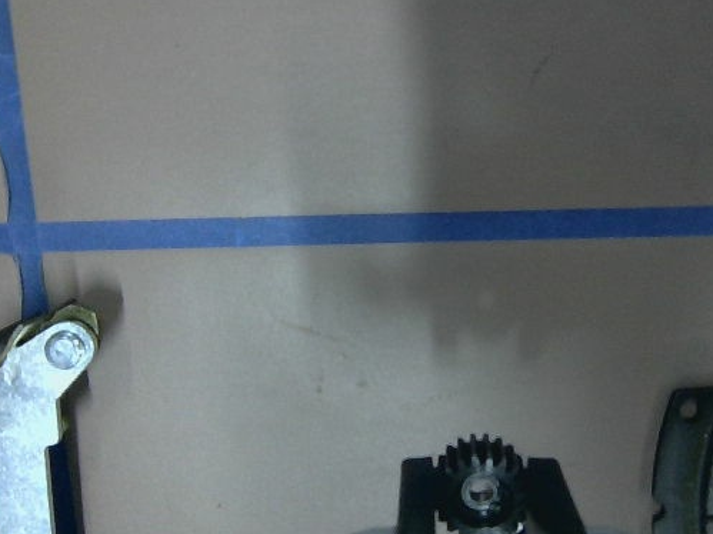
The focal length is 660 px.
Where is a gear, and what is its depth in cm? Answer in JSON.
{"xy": [483, 506], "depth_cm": 13.9}
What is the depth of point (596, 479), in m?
0.239
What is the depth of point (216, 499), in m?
0.238
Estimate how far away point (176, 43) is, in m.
0.210
